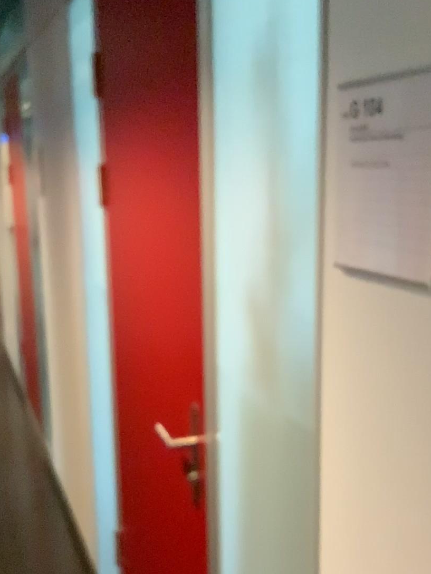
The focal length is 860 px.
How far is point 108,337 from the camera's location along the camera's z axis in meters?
2.68

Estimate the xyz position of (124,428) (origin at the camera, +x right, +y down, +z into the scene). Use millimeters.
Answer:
(-261, 403, 2421)

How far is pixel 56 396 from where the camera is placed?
342cm

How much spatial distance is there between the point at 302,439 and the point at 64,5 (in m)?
2.24

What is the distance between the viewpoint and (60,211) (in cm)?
318

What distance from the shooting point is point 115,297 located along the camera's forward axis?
7.82ft

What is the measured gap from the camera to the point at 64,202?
3123mm

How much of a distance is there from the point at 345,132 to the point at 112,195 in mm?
1343

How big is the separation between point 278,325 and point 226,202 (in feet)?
0.93

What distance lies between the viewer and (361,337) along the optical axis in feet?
3.38

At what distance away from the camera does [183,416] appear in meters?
1.87

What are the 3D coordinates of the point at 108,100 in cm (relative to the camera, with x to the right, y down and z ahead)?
(-28, -48, 223)

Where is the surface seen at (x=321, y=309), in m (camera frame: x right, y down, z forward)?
(0.14, 0.03, 1.13)

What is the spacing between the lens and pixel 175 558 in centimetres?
198

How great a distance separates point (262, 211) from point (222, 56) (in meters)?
0.31

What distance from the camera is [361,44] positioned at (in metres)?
0.99
